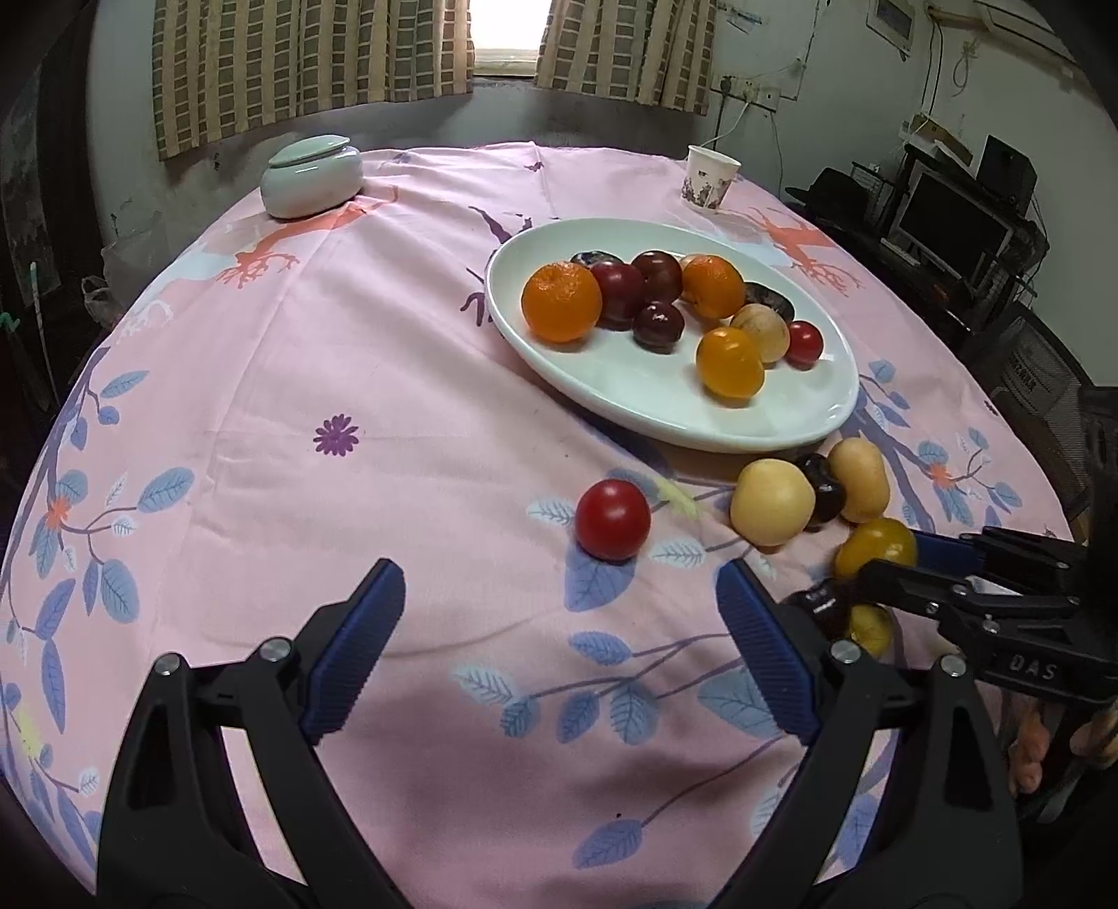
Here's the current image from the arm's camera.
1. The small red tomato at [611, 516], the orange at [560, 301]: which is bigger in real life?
orange
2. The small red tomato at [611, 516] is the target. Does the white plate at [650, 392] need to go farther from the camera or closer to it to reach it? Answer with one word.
closer
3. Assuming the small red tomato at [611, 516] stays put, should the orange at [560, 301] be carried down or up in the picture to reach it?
down
